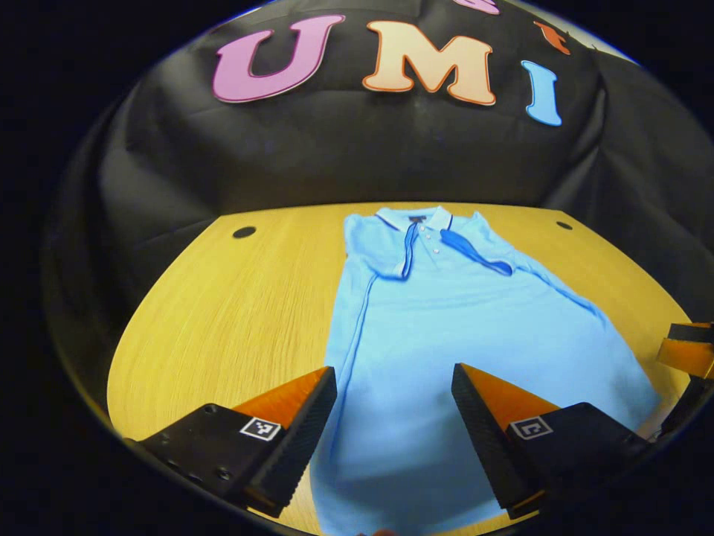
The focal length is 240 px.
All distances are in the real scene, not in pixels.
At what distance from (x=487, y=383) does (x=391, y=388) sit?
0.101 metres

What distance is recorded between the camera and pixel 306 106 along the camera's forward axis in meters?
0.415

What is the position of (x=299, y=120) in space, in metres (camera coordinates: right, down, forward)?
(-0.149, -0.380, 0.437)

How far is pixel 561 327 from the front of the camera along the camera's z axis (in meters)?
0.202

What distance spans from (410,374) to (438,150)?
54.1 cm

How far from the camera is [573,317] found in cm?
20.9

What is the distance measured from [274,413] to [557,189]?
0.881 meters

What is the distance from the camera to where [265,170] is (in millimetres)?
513

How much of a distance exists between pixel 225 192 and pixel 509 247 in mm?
680

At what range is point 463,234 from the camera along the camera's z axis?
41.6 cm

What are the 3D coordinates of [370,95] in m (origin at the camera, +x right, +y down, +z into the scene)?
(0.008, -0.439, 0.402)

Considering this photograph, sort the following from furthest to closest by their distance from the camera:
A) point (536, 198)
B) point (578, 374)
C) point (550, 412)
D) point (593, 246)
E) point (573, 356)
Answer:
point (536, 198), point (593, 246), point (573, 356), point (578, 374), point (550, 412)

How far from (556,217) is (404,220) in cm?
51.4

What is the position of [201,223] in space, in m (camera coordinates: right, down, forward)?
(-0.450, -0.143, 0.566)

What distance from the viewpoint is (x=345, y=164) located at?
51.4 cm

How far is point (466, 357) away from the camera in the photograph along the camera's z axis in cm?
19.8

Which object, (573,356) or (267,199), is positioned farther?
(267,199)

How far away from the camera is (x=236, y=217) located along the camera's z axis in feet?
1.828

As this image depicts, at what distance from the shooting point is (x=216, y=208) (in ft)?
1.854

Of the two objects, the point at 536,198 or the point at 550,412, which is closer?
the point at 550,412

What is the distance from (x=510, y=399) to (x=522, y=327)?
17.9 cm

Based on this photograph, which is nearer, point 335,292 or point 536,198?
point 335,292

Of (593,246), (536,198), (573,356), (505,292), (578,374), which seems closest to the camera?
(578,374)
